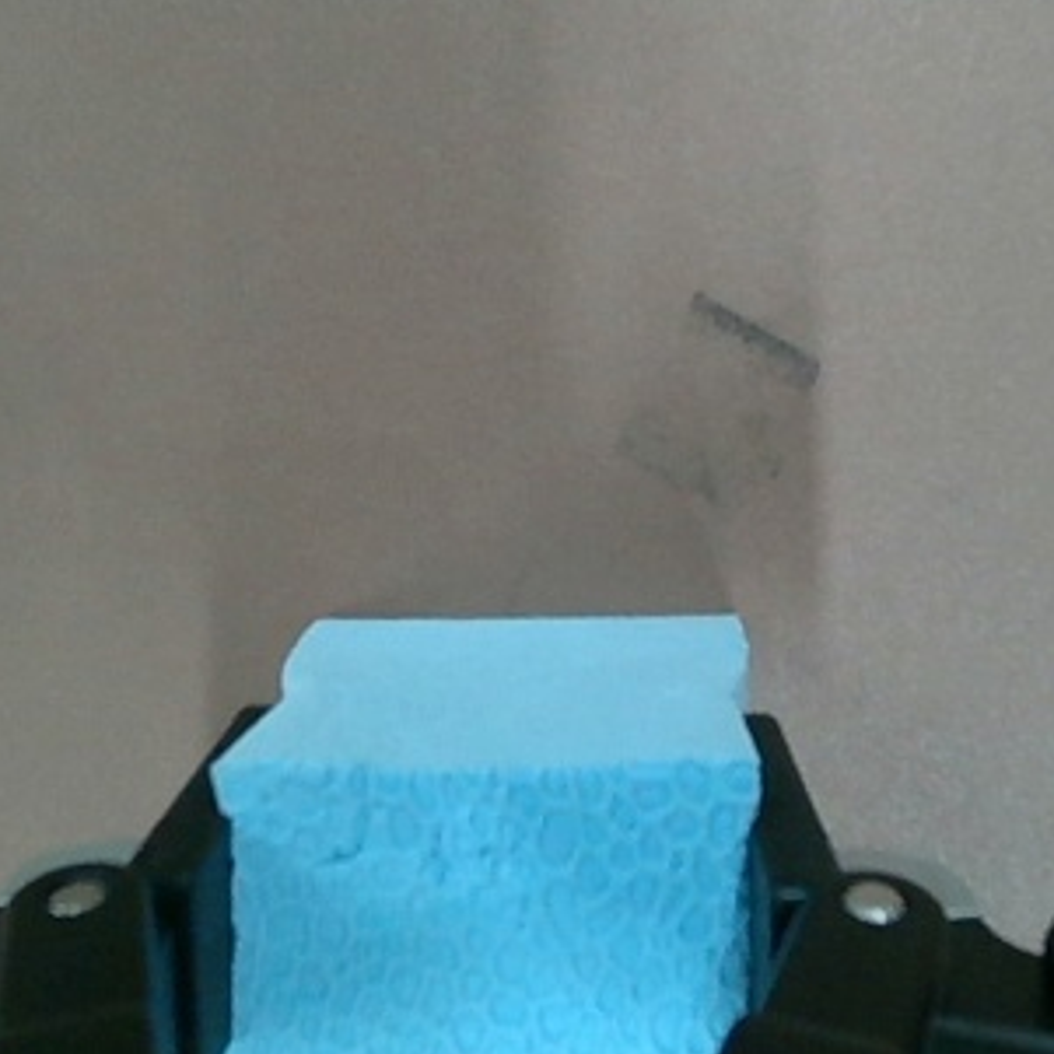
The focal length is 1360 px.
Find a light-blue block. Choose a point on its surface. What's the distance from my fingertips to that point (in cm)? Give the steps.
Where the fingertips would meet: pixel (507, 839), depth ~ 16.4 cm
Light-blue block: pixel (491, 817), depth ~ 13.0 cm
Ahead = object depth - fingertip depth = 13.0 - 16.4 = -3.4 cm
Right of the fingertips ~ 0.1 cm
Down from the fingertips ~ -1.5 cm
Straight-line distance = sqrt(ahead**2 + right**2 + down**2) = sqrt((-3.4)**2 + 0.1**2 + (-1.5)**2) = 3.7 cm
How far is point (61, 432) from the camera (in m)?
0.187
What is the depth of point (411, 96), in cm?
18.5
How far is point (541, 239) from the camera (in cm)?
18.5
